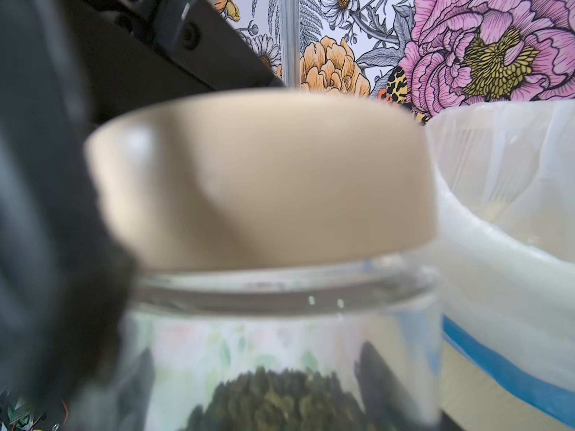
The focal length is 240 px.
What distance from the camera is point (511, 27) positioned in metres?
0.41

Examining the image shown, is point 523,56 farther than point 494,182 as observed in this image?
Yes

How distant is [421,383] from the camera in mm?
237

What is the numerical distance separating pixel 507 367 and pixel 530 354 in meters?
0.01

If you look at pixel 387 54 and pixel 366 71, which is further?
pixel 366 71

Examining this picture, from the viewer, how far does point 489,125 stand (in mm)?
284

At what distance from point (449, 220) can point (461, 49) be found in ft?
1.50

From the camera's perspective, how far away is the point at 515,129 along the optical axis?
28.1 centimetres

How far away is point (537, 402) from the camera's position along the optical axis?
14.1cm

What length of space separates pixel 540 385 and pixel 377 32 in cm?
59.7

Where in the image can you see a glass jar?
(275, 336)

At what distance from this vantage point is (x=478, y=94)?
1.535 ft

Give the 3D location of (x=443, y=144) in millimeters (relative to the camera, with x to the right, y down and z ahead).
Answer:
(164, -69, 283)

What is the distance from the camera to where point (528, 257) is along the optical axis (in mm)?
122

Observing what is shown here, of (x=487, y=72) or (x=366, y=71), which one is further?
(x=366, y=71)

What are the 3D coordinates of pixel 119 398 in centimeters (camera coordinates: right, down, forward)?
(-4.9, 4.9, 6.3)

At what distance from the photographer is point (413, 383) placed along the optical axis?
22.7 centimetres

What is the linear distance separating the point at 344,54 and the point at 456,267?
1.987ft
